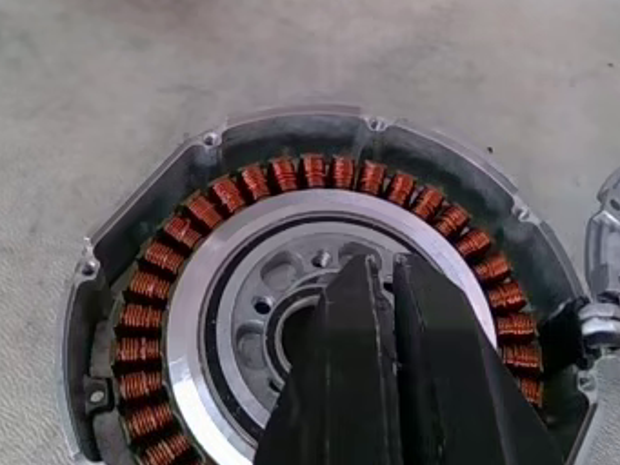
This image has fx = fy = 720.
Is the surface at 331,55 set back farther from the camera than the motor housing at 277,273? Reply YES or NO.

YES

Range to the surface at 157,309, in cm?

12.7 cm

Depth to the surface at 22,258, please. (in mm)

155 mm

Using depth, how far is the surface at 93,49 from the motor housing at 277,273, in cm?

8.8 cm

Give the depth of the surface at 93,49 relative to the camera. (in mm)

180 mm

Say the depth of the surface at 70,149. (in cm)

16.6 cm

